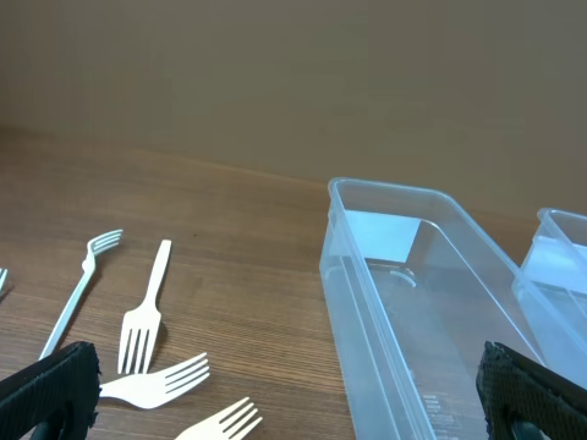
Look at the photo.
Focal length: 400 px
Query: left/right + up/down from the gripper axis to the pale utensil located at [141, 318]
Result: 12.0 centimetres left and 13.9 centimetres down
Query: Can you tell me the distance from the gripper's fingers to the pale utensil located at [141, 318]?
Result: 25.8 centimetres
